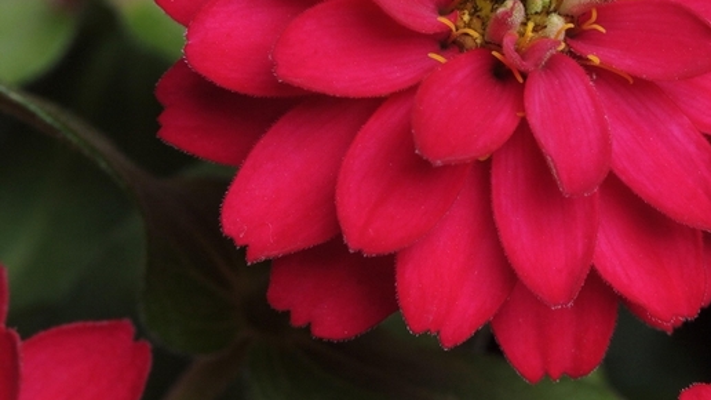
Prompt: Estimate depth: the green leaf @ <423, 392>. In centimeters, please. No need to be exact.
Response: Somewhere near 21 centimetres.

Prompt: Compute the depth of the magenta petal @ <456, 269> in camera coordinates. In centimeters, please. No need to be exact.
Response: Looks like 18 centimetres.

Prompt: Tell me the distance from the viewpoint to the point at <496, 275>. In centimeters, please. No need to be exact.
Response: Roughly 19 centimetres from the viewpoint.

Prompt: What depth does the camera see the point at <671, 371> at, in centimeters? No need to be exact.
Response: It's roughly 28 centimetres from the lens.

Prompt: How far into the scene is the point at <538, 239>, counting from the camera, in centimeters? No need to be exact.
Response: I'd say 18 centimetres.

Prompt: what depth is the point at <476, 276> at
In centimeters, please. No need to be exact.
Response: Depth: 19 centimetres.

